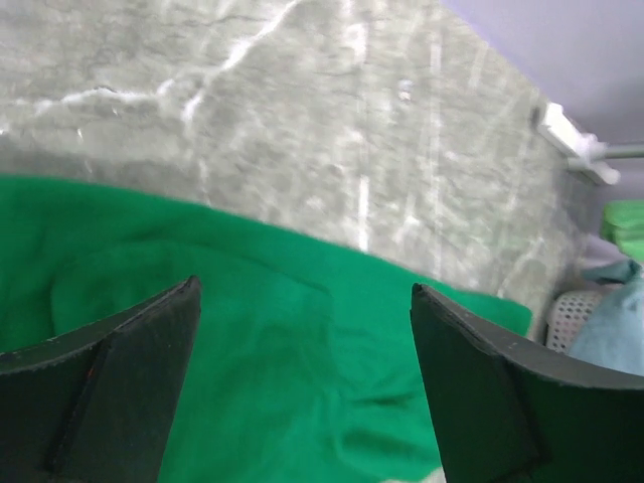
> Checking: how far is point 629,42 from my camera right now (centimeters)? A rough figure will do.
39
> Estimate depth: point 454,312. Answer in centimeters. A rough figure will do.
11
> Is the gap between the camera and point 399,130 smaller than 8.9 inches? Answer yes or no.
No
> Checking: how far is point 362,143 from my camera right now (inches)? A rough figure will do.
12
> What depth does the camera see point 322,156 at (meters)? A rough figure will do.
0.27
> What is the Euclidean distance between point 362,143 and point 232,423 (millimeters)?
209
